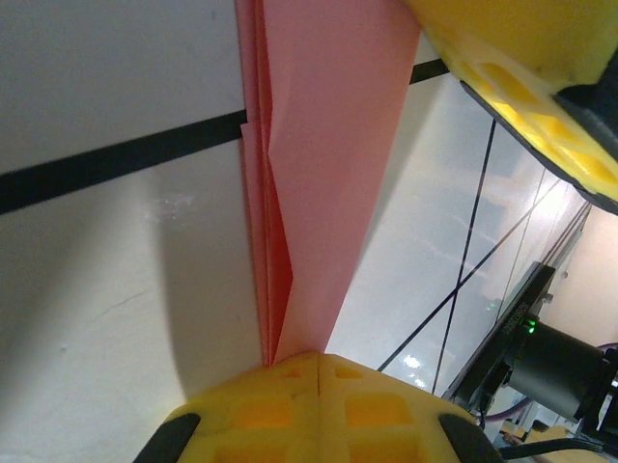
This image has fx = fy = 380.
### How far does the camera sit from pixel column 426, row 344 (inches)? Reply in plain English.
The camera sees pixel column 426, row 344 at a depth of 6.7 inches.

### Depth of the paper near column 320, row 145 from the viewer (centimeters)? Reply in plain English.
In camera coordinates, the paper near column 320, row 145 has a depth of 7.0 centimeters.

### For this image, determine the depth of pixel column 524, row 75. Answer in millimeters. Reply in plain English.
The camera sees pixel column 524, row 75 at a depth of 55 millimeters.

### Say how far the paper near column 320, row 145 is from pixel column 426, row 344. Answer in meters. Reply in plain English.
The direct distance between the paper near column 320, row 145 and pixel column 426, row 344 works out to 0.131 meters.

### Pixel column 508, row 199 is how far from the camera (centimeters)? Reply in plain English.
In this image, the depth of pixel column 508, row 199 is roughly 18.3 centimeters.

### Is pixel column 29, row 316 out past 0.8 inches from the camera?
yep

